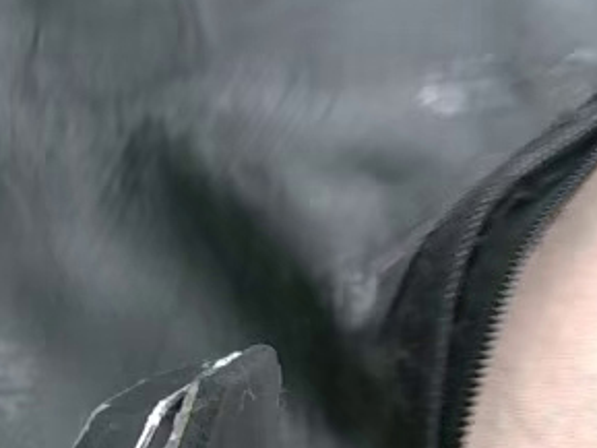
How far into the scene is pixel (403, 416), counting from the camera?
0.131 m
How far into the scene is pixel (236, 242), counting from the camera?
0.151 m
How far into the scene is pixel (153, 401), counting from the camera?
0.081 m
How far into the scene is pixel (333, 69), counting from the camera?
0.172 m
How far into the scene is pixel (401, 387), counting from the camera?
0.133 m
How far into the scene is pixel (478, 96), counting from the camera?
0.164 m
